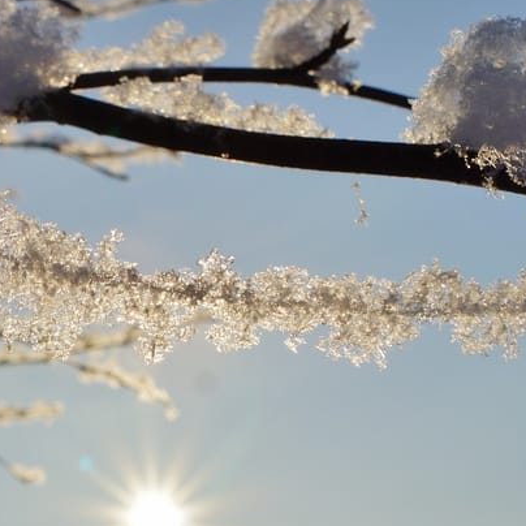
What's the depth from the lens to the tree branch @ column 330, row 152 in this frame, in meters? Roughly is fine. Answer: 0.23
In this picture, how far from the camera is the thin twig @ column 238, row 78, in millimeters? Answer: 305
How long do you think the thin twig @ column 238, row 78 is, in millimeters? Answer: 93
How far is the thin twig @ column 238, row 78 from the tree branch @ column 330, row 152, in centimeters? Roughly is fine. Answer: 8
